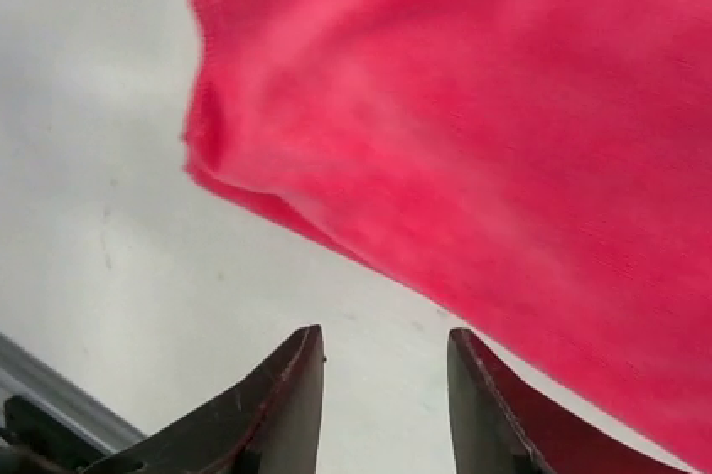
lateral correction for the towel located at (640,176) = Right 0.09 metres.
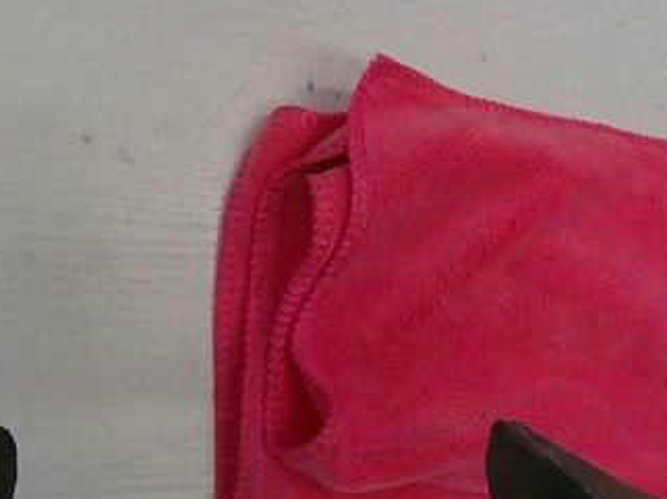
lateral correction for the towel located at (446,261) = Right 0.06 metres.
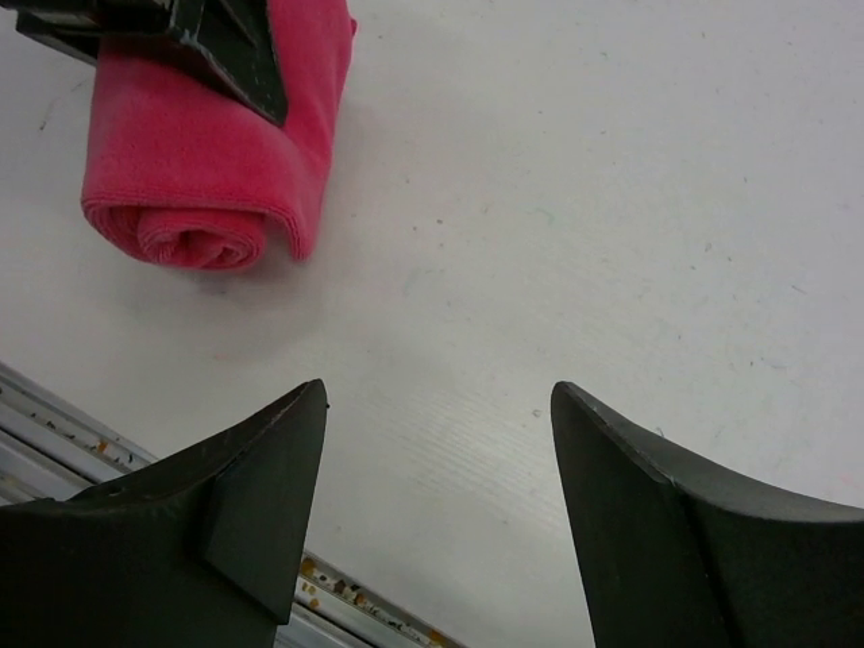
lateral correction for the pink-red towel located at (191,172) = Left 0.09 metres.
